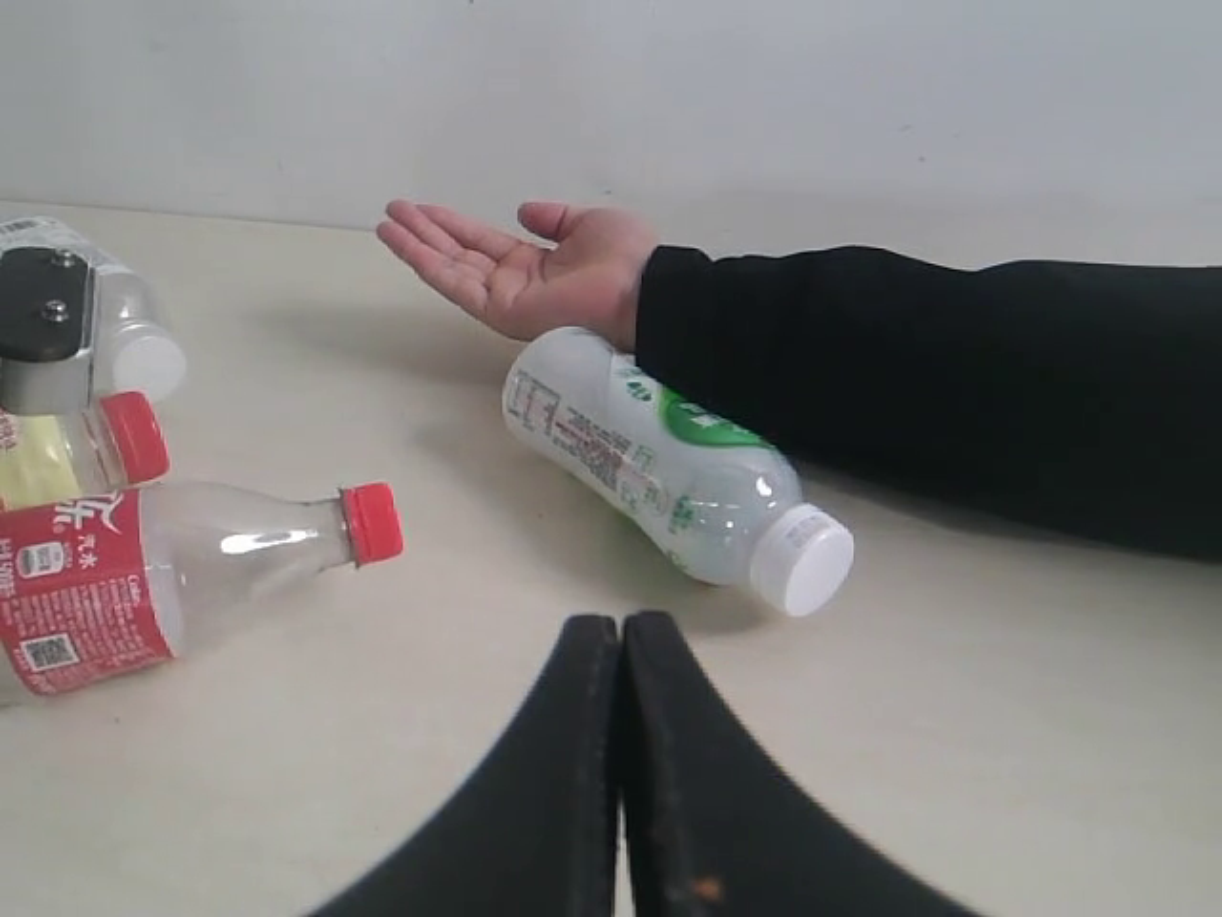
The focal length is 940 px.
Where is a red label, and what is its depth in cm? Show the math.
Pixel: (79, 621)
Endpoints: (58, 504), (92, 683)
Apparent size = sqrt((92 - 58)^2 + (683 - 504)^2) = 182 px
Real size: about 6.3 cm
Distance = focal length * real size / apparent size = 940 * 6.3 / 182 = 32.5 cm
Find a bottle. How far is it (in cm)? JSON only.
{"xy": [711, 491], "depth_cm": 35.6}
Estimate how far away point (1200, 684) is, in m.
0.370
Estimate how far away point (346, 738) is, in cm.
33.7
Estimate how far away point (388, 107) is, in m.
0.669
